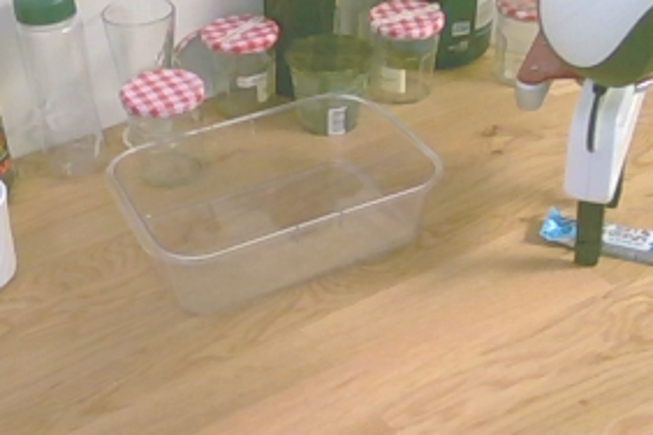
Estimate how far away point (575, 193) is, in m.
0.69
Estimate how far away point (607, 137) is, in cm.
65.3
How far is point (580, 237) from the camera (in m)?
0.76
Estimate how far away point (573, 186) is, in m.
0.68
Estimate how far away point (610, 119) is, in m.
0.65
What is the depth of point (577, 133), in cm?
66.2
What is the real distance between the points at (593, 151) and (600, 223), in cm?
10.3
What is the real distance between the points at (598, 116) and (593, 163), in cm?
3.7
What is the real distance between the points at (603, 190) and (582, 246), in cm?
10.9
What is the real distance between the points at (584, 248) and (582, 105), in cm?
15.9
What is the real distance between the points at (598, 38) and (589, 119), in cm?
11.5
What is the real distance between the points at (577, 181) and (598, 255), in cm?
12.0
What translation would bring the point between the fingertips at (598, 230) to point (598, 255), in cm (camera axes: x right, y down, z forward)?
-1.7, 2.1, -4.2
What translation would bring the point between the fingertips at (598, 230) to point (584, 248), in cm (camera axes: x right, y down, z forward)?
-2.8, 1.5, -4.0
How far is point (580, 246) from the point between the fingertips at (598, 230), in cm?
5.3
